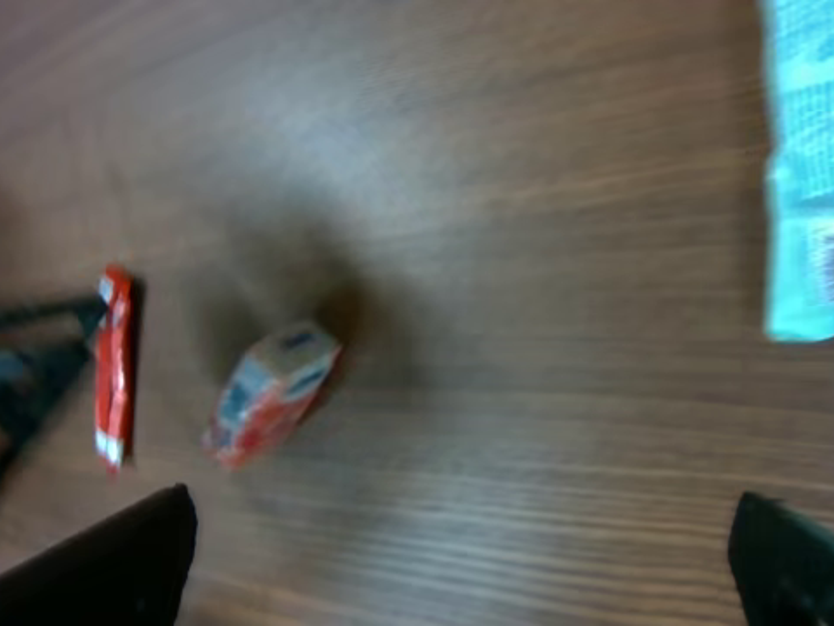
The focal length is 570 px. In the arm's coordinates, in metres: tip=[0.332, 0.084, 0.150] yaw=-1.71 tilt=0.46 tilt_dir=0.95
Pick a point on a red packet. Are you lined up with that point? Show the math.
Red packet: at (117, 287)
Where the gripper would land: (616, 316)
Offset right in the picture ≈ -0.316 m
Offset up in the picture ≈ -0.011 m, ignoring height (the point only appears above the landing spot because of the viewpoint)
Picture right, in the arm's axes = (cos(yaw), sin(yaw)) = (cos(-1.71), sin(-1.71)) = (-0.139, -0.990)
Picture up, in the arm's axes = (-sin(yaw), cos(yaw)) = (0.990, -0.139)
Move = offset right × picture right + offset up × picture up = -0.316 × (-0.139, -0.990) + (-0.011) × (0.990, -0.139) = (0.033, 0.314) m
New position = tip + move = (0.332, 0.084) + (0.033, 0.314) = (0.365, 0.398) m
Length of the move = √(0.033² + 0.314²) = 0.316 m
Lined up (within 0.02 m)? 0.316 ≥ 0.02, so no
